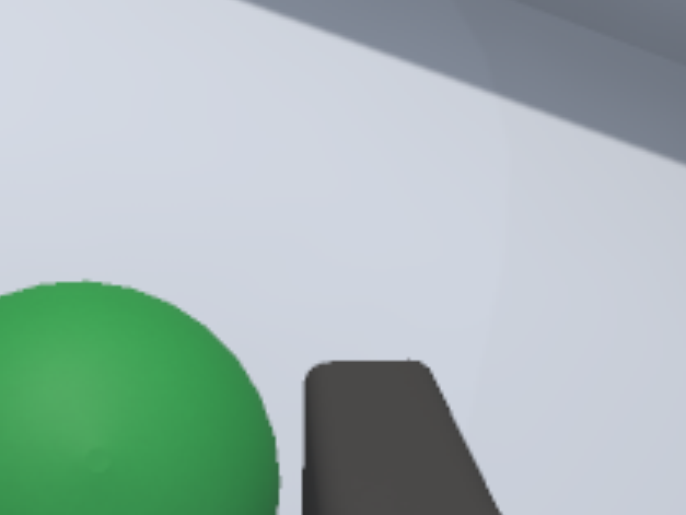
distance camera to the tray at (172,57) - 16.3 centimetres
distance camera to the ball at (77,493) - 10.6 centimetres
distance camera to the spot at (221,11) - 16.6 centimetres
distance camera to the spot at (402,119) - 16.9 centimetres
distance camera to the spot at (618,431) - 16.6 centimetres
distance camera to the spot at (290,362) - 15.6 centimetres
